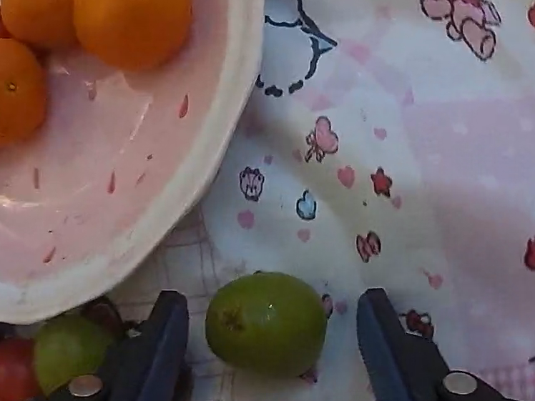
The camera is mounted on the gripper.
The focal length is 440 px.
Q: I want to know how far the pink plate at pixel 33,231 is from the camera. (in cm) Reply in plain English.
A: Around 15.6 centimetres.
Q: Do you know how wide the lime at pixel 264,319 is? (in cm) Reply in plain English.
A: 3.2 centimetres or so.
